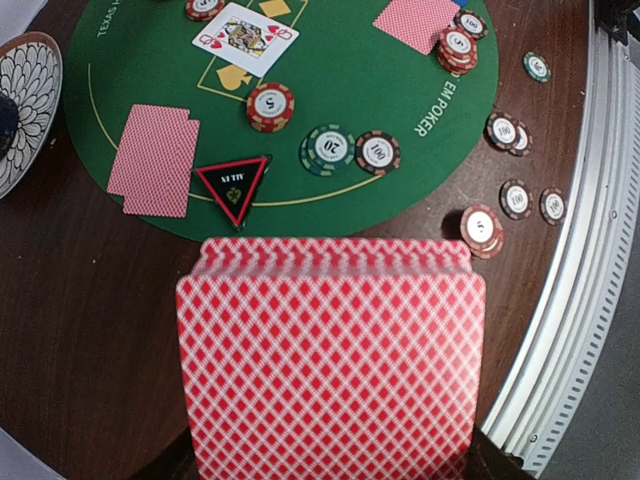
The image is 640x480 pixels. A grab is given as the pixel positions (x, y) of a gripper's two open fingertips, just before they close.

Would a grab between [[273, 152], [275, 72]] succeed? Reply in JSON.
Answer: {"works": true}

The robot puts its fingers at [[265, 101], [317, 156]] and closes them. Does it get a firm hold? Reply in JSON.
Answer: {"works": false, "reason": "finger_hits_object"}

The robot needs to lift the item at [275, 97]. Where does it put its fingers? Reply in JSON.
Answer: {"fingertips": [[234, 119], [306, 103]]}

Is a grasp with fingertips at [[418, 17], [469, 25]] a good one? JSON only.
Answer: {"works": false, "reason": "misses"}

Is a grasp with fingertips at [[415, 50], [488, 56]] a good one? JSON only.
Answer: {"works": true}

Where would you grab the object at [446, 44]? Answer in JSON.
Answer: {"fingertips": [[426, 50], [478, 56]]}

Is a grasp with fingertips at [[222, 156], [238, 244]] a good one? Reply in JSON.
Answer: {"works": true}

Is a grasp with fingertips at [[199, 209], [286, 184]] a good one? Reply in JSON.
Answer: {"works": false, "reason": "slips"}

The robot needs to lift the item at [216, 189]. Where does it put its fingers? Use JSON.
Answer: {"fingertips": [[225, 152], [246, 245]]}

